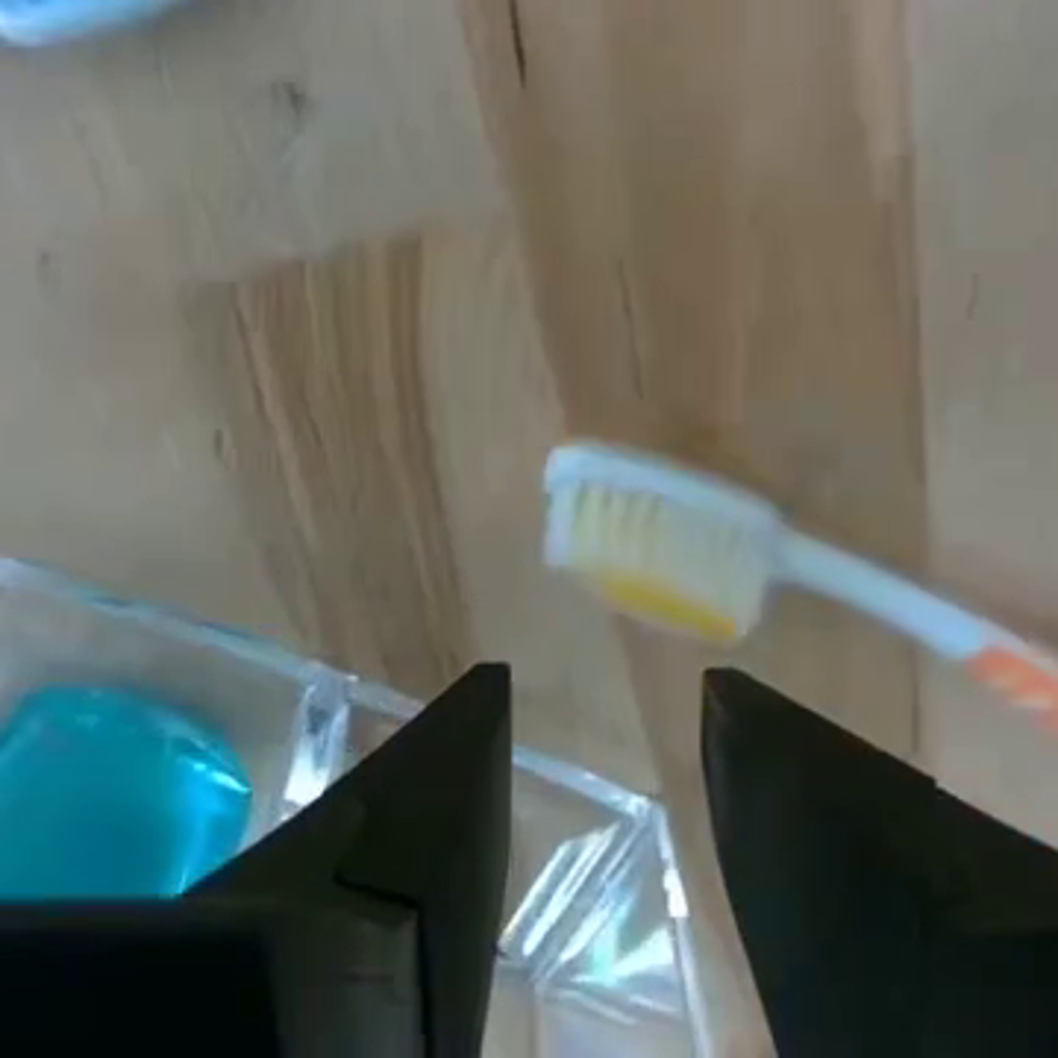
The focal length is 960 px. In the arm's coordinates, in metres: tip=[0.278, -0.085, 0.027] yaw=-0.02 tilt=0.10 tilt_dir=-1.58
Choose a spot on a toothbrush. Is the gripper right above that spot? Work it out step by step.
Toothbrush: pixel (677, 545)
Going straight down, the gripper lands at: (594, 604)
Offset right in the image ≈ 0.010 m
Offset up in the image ≈ 0.010 m
Image right, in the arm's axes = (cos(yaw), sin(yaw)) = (cos(-0.02), sin(-0.02)) = (1.000, -0.020)
Image up, in the arm's axes = (-sin(yaw), cos(yaw)) = (0.020, 1.000)
Move = offset right * image right + offset up * image up = 0.010 * (1.000, -0.020) + 0.010 * (0.020, 1.000) = (0.010, 0.010) m
Target = tip + move = (0.278, -0.085) + (0.010, 0.010) = (0.288, -0.075) m
Length of the move = sqrt(0.010^2 + 0.010^2) = 0.014 m
Lined up (within 0.02 m)? 0.014 < 0.02, so yes
